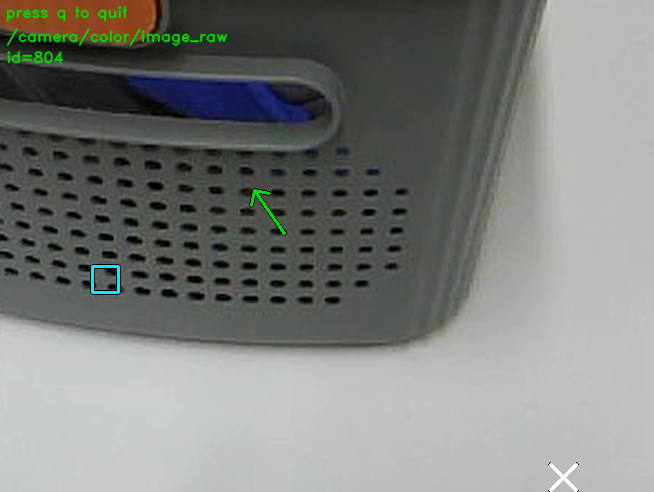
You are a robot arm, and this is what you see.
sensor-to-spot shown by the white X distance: 0.410m.
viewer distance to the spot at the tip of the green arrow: 0.359m.
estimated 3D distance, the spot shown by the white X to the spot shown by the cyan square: 0.184m.
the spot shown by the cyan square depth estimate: 0.406m.
